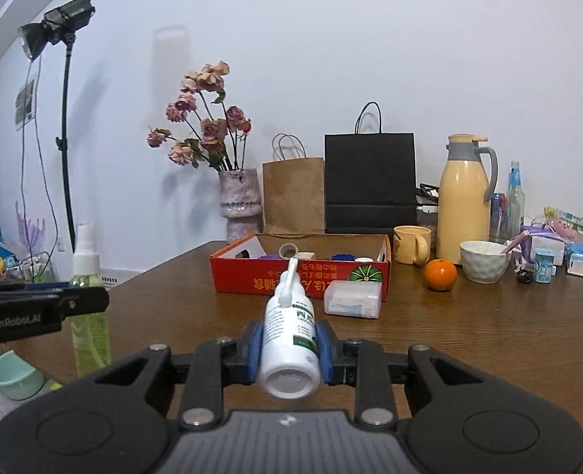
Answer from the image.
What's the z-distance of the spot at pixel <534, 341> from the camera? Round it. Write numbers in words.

Thirty-one centimetres.

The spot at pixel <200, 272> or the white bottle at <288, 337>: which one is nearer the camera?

The white bottle at <288, 337>.

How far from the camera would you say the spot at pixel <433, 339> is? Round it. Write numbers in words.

Thirty-six centimetres.

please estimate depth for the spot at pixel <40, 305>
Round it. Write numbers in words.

Eleven centimetres.

